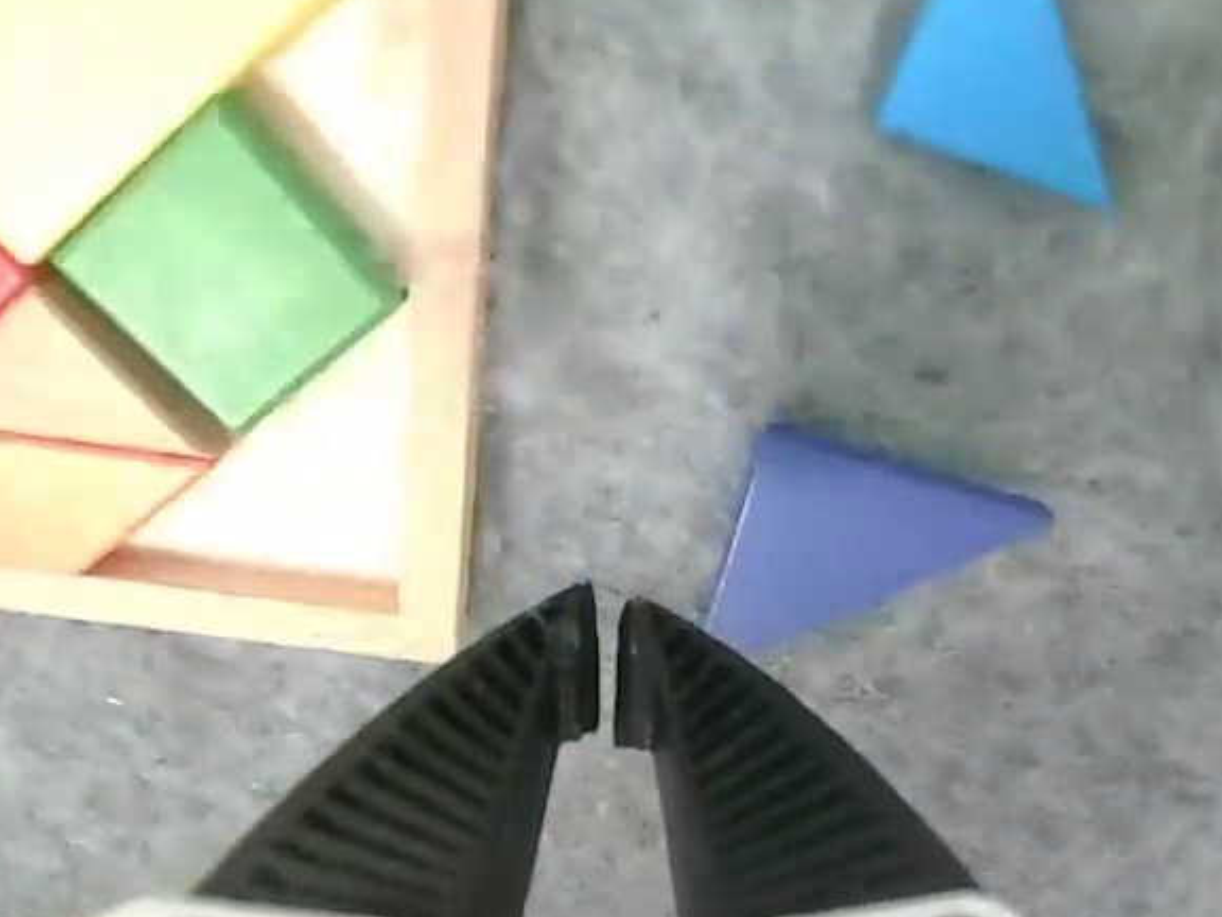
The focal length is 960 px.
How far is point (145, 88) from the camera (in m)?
0.128
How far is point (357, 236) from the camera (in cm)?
14.0
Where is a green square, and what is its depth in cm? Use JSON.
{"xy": [223, 260], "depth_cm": 13.6}
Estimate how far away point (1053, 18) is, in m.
0.121
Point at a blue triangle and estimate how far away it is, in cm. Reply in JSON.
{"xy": [987, 79], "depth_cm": 12.5}
